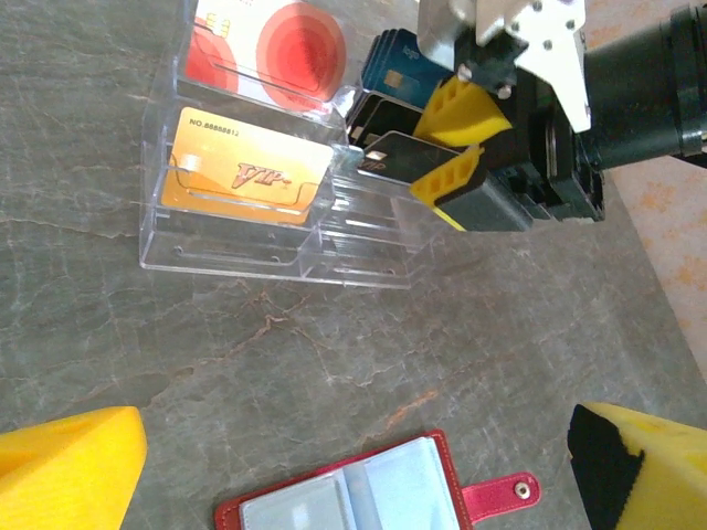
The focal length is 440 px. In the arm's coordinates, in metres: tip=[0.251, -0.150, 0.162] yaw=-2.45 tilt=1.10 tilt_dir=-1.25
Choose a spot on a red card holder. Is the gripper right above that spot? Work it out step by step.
Red card holder: at (365, 499)
Spot straight below the gripper: (167, 475)
Gap right in the image ≈ 0.106 m
Gap up in the image ≈ -0.009 m
Image right, in the arm's axes = (cos(yaw), sin(yaw)) = (cos(-2.45), sin(-2.45)) = (-0.770, -0.638)
Image up, in the arm's axes = (-sin(yaw), cos(yaw)) = (0.638, -0.770)
Move = gap right × image right + gap up × image up = 0.106 × (-0.770, -0.638) + (-0.009) × (0.638, -0.770) = (-0.087, -0.061) m
New position = tip + move = (0.251, -0.150) + (-0.087, -0.061) = (0.164, -0.211) m
Distance to move = √((-0.087)² + (-0.061)²) = 0.106 m
Lined up (within 0.02 m)? 0.106 ≥ 0.02, so no
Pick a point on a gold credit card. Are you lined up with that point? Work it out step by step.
Gold credit card: at (243, 173)
Spot straight below the gripper: (167, 475)
Gap right in the image ≈ -0.004 m
Gap up in the image ≈ 0.142 m
Image right, in the arm's axes = (cos(yaw), sin(yaw)) = (cos(-2.45), sin(-2.45)) = (-0.770, -0.638)
Image up, in the arm's axes = (-sin(yaw), cos(yaw)) = (0.638, -0.770)
Move = gap right × image right + gap up × image up = -0.004 × (-0.770, -0.638) + 0.142 × (0.638, -0.770) = (0.094, -0.107) m
New position = tip + move = (0.251, -0.150) + (0.094, -0.107) = (0.345, -0.257) m
Distance to move = √(0.094² + (-0.107)²) = 0.142 m
Lined up (within 0.02 m)? 0.142 ≥ 0.02, so no
